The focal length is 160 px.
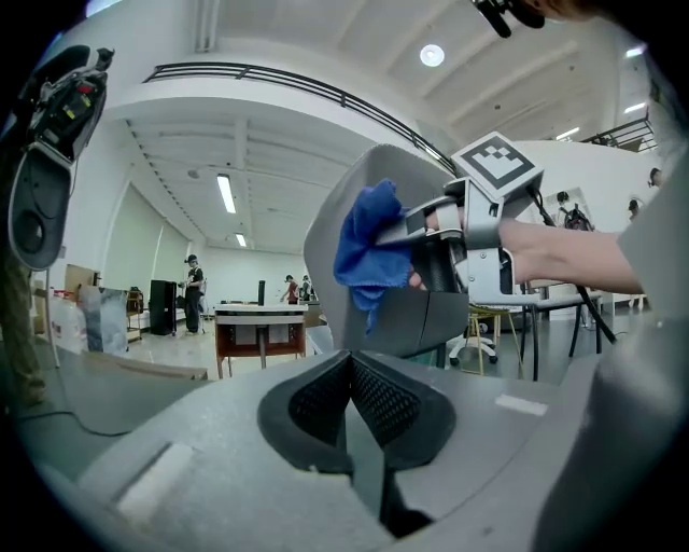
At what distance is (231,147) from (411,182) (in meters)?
2.81

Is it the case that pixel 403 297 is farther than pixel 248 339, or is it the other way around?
pixel 248 339

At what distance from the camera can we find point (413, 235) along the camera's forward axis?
15.8 centimetres

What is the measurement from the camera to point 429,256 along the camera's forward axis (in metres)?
0.19

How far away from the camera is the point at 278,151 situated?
6.459ft

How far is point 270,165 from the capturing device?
2.22 metres

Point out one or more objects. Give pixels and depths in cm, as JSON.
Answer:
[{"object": "cloth", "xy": [369, 247], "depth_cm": 19.5}]

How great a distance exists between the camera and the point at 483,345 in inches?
39.21

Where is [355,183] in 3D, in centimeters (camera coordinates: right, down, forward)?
(1.5, -14.2, 23.9)

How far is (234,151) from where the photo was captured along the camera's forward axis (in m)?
1.79

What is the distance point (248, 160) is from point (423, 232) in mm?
3029

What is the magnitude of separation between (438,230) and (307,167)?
9.488 feet

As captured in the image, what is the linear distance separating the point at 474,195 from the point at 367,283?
0.14 metres

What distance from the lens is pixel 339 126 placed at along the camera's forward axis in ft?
4.77

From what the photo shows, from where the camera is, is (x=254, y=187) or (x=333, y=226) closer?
(x=333, y=226)

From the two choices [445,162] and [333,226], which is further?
[445,162]

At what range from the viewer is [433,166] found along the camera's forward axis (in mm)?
288

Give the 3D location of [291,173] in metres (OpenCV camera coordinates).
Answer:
(-0.946, -1.724, 2.457)
